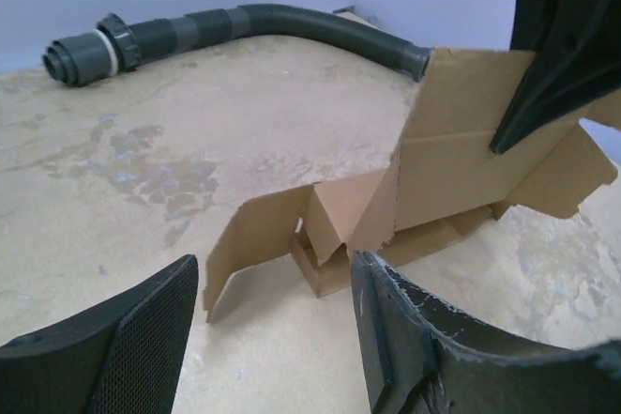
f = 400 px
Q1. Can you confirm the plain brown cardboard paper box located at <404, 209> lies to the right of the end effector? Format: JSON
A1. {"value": true}

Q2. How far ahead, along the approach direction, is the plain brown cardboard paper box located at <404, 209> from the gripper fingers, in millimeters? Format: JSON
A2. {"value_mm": 85}

